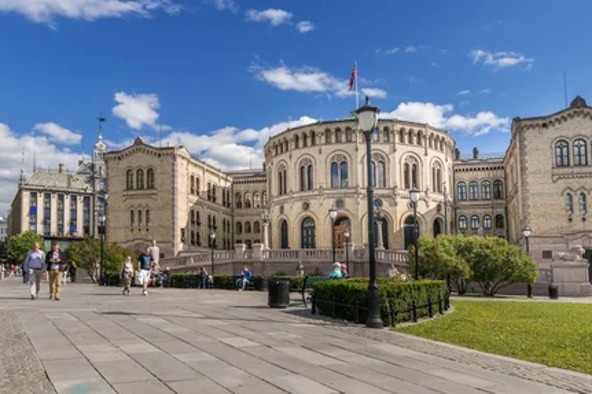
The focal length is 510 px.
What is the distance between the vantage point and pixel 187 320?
40.5ft

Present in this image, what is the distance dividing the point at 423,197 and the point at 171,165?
2838 centimetres

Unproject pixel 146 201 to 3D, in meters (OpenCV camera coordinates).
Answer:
(-17.56, 0.51, 59.22)

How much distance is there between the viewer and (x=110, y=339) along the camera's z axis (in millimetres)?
9272

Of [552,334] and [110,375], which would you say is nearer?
[110,375]

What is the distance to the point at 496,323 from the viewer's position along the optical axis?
43.5 feet

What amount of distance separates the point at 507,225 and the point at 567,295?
3352 centimetres

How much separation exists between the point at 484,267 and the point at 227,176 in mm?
50188

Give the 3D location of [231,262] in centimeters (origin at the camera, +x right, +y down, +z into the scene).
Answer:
(-543, 555, 4238)

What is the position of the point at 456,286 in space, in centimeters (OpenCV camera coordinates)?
(1001, 559, 3180)

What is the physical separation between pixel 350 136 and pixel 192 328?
43.5 m

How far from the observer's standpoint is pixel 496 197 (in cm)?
6481

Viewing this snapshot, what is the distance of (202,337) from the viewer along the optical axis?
9.90 metres

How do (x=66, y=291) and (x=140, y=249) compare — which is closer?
(x=66, y=291)

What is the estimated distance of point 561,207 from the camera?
46134 mm

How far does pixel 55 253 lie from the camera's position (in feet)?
57.2

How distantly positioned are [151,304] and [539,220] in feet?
132

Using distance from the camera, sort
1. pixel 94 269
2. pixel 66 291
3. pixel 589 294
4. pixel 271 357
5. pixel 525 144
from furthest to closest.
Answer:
1. pixel 525 144
2. pixel 94 269
3. pixel 589 294
4. pixel 66 291
5. pixel 271 357

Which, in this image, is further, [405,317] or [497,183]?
[497,183]

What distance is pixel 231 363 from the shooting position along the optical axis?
760 cm

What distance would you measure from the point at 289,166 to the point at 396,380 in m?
48.6

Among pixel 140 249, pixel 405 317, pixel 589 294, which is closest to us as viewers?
pixel 405 317

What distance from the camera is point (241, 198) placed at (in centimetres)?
7475
